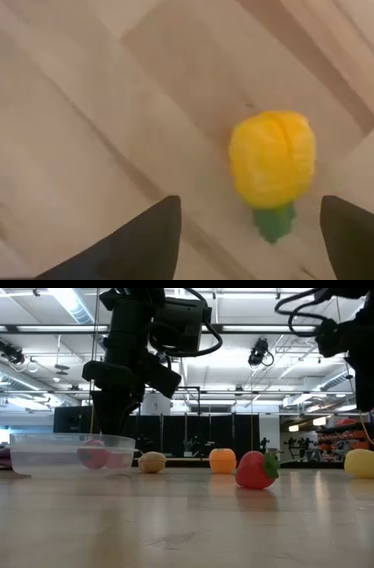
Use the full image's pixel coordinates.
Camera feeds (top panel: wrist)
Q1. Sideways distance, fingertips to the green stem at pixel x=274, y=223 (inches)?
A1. Estimate: 0.7 inches right.

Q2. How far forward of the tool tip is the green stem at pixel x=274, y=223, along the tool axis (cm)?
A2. Close to 7.1 centimetres.

